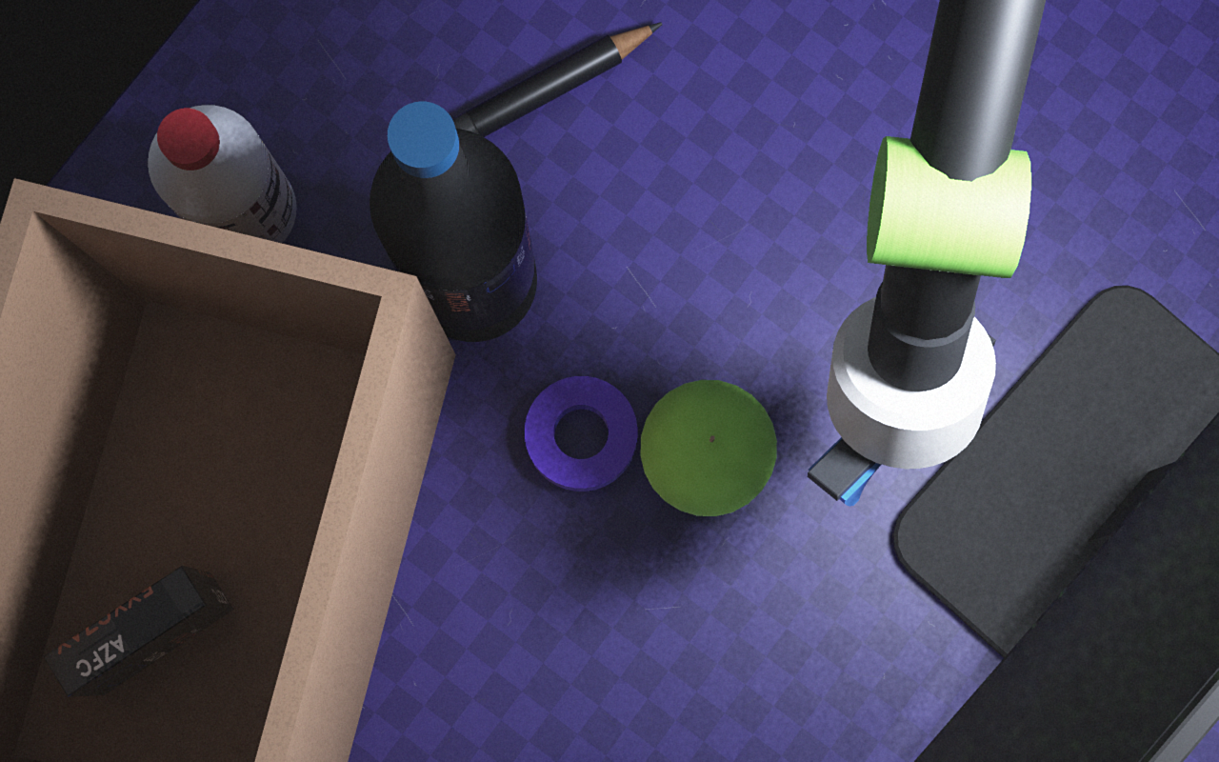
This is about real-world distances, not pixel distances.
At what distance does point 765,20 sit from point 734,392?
0.248 m

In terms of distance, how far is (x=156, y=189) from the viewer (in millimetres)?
996

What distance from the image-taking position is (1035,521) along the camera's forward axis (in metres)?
1.064

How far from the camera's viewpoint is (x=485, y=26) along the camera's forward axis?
1.123 metres

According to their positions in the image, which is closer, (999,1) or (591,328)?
(999,1)

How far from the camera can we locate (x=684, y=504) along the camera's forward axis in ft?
3.369

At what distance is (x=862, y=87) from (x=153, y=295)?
17.36 inches

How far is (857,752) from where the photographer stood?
1.054 metres

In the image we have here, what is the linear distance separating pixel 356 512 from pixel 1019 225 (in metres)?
0.343

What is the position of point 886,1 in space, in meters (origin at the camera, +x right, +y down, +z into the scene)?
(0.170, -0.233, 1.125)

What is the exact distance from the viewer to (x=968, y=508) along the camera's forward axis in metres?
1.066

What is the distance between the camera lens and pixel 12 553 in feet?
3.177

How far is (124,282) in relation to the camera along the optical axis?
103.9cm

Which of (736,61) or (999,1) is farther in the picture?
(736,61)

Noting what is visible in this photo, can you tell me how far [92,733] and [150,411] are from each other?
189 mm

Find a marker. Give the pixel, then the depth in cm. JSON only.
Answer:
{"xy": [551, 82], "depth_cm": 109.8}

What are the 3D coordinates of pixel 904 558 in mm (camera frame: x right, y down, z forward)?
(171, 103, 1061)

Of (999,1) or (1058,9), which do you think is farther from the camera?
(1058,9)
